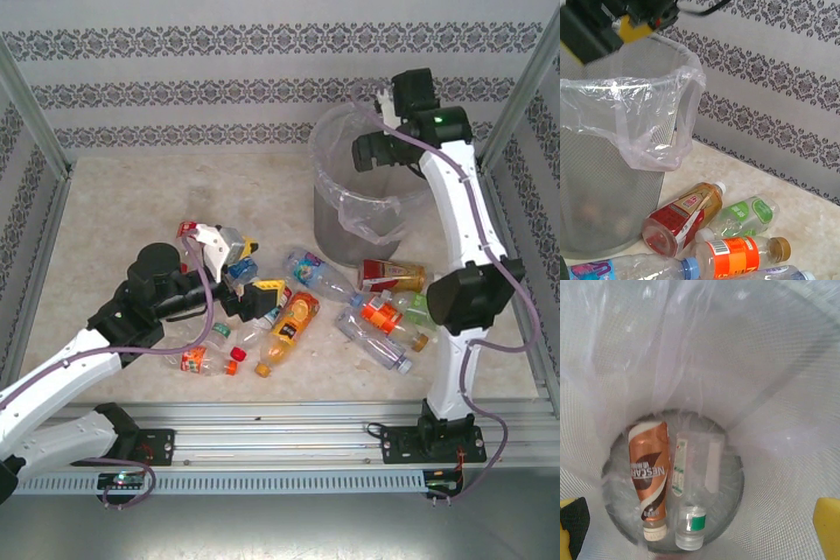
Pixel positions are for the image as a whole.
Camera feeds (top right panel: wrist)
Q: Left or right: where is the green-labelled bottle seen at <745, 214> relative to the jaws?
A: Right
Q: The red-labelled bottle seen at <676, 221> closer than 160 mm to the fingertips? True or false?
A: False
Q: In which direction and by how much should the end effector translate sideways to align with the orange-labelled bottle seen at <738, 256>? (Unit: millimetres)
A: 37 mm right
Q: Along the tool's pointing axis, how far past the tip is the green-labelled bottle seen at <745, 214>? (Unit: millimetres)
A: 337 mm
